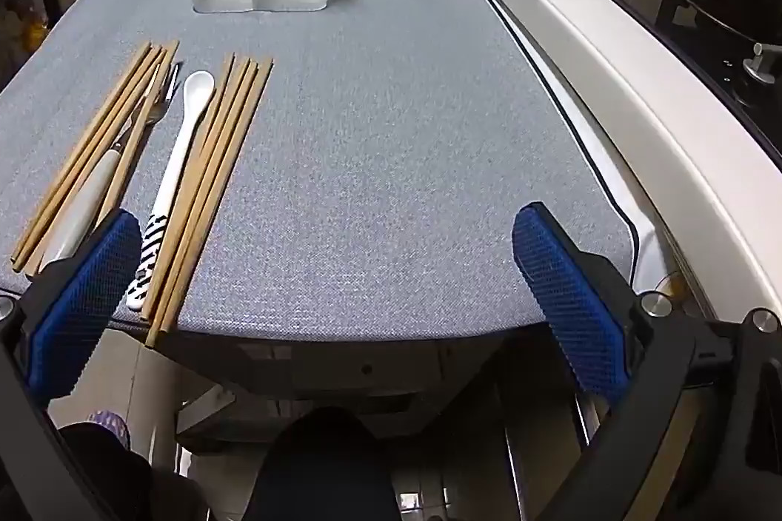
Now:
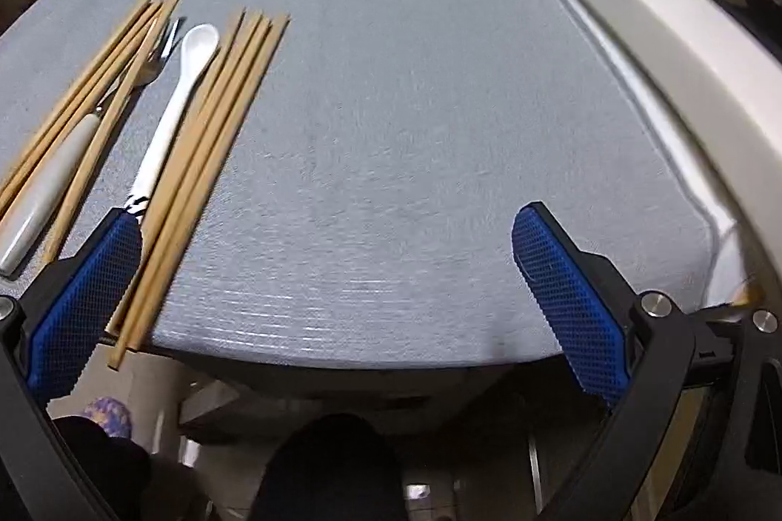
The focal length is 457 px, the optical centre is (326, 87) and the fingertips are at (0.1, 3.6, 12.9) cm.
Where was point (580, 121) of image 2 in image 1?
[522, 146]
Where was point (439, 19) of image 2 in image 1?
[403, 58]
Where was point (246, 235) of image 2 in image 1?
[246, 243]
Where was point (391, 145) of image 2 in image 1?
[360, 169]
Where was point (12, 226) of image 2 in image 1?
[54, 242]
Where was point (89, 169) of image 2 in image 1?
[116, 195]
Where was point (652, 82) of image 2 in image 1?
[588, 112]
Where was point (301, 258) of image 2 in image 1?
[290, 259]
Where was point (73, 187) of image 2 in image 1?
[103, 211]
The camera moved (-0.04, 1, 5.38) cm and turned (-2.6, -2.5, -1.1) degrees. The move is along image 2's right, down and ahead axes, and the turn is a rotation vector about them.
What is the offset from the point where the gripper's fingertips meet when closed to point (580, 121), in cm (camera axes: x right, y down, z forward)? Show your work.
Match in image 1: (522, 146)
Lens distortion: too large to triangulate
Estimated depth ≈ 23.0 cm
Right of the camera ≈ 14.4 cm
Down from the camera ≈ 2.0 cm
Offset = (right, down, depth) − fingertips = (14.4, 2.0, 23.0) − (0.1, 3.6, 12.9) = (14.3, -1.6, 10.1) cm
Between the fingers? no
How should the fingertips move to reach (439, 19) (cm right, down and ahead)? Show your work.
Match in image 1: (403, 58)
Lens distortion: too large to triangulate
Estimated depth ≈ 31.9 cm
Right of the camera ≈ 8.1 cm
Down from the camera ≈ -4.9 cm
Offset = (right, down, depth) − fingertips = (8.1, -4.9, 31.9) − (0.1, 3.6, 12.9) = (8.0, -8.5, 19.0) cm
Between the fingers? no
